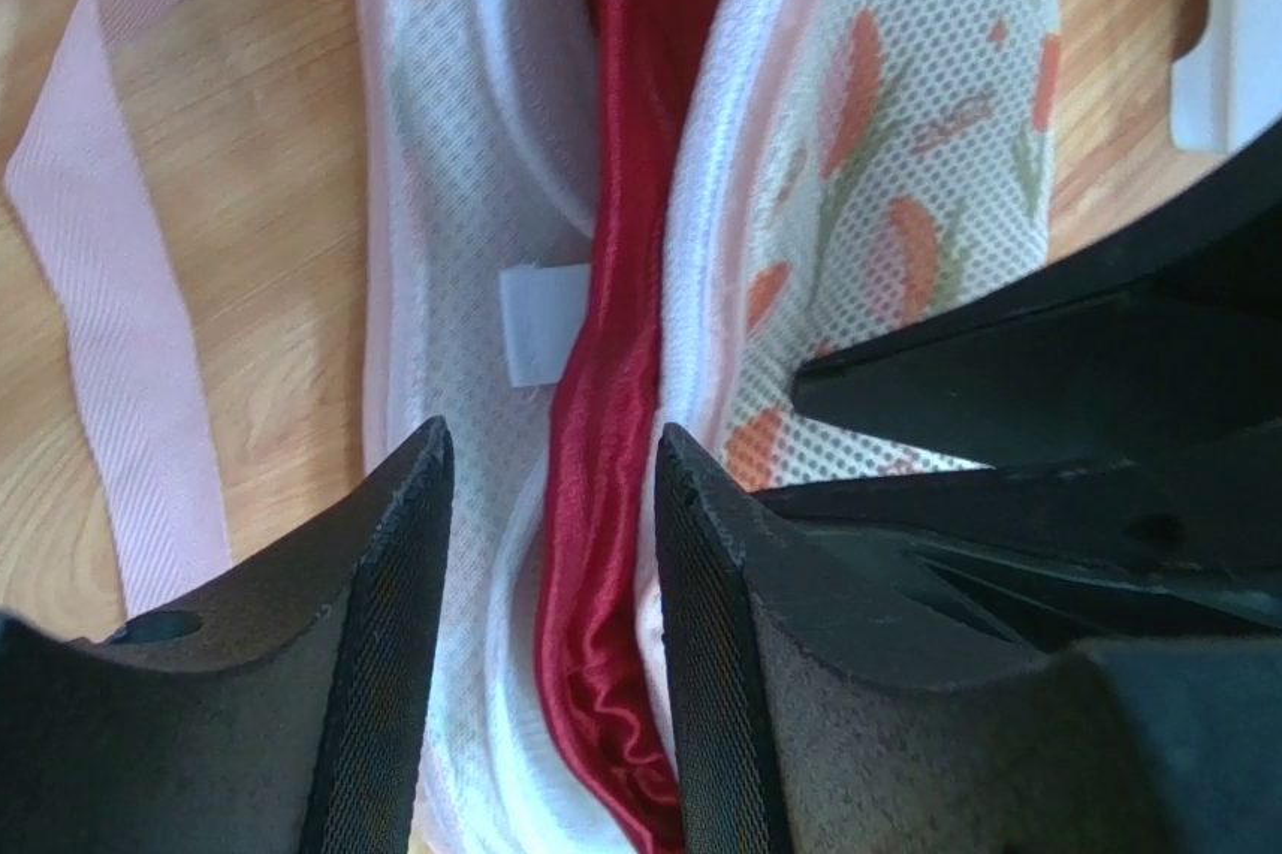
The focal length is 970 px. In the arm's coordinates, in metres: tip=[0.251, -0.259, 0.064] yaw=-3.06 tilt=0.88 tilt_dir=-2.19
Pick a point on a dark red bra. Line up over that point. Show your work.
Dark red bra: at (620, 338)
Going straight down, the gripper lands at: (419, 385)
Gap right in the image ≈ 0.026 m
Gap up in the image ≈ 0.010 m
Image right, in the arm's axes = (cos(yaw), sin(yaw)) = (cos(-3.06), sin(-3.06)) = (-0.997, -0.082)
Image up, in the arm's axes = (-sin(yaw), cos(yaw)) = (0.082, -0.997)
Move = gap right * image right + gap up * image up = 0.026 * (-0.997, -0.082) + 0.010 * (0.082, -0.997) = (-0.025, -0.012) m
Goal = tip + move = (0.251, -0.259) + (-0.025, -0.012) = (0.226, -0.271) m
Distance to move = sqrt((-0.025)^2 + (-0.012)^2) = 0.028 m
Lined up to begin with (within 0.02 m)? 0.028 >= 0.02, so no
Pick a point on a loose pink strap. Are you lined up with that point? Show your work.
Loose pink strap: at (114, 293)
Going straight down, the gripper lands at: (419, 385)
Gap right in the image ≈ -0.048 m
Gap up in the image ≈ 0.020 m
Image right, in the arm's axes = (cos(yaw), sin(yaw)) = (cos(-3.06), sin(-3.06)) = (-0.997, -0.082)
Image up, in the arm's axes = (-sin(yaw), cos(yaw)) = (0.082, -0.997)
Move = gap right * image right + gap up * image up = -0.048 * (-0.997, -0.082) + 0.020 * (0.082, -0.997) = (0.049, -0.016) m
Goal = tip + move = (0.251, -0.259) + (0.049, -0.016) = (0.300, -0.275) m
Distance to move = sqrt(0.049^2 + (-0.016)^2) = 0.052 m
Lined up (within 0.02 m)? 0.052 >= 0.02, so no
